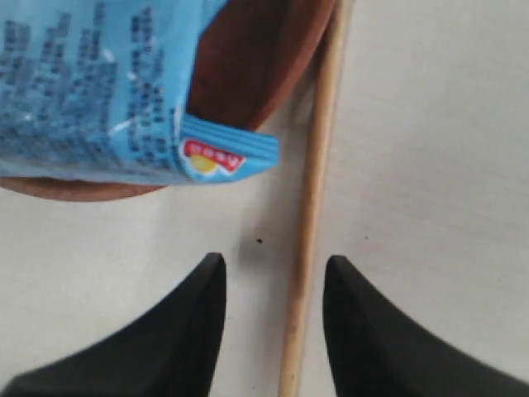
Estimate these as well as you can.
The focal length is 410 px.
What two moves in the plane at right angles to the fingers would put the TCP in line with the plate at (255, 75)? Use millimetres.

4 millimetres to the left; 61 millimetres up

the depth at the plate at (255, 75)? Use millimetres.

116 millimetres

